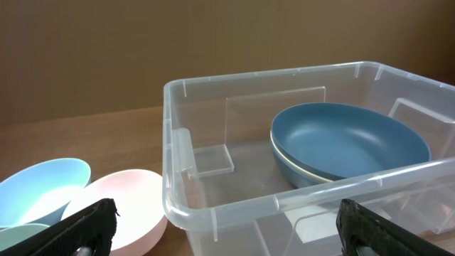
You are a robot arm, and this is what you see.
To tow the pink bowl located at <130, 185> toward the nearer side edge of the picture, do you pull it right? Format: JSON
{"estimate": "no"}
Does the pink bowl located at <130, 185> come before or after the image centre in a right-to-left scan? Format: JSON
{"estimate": "after"}
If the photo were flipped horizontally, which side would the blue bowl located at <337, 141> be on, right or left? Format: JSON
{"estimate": "left"}
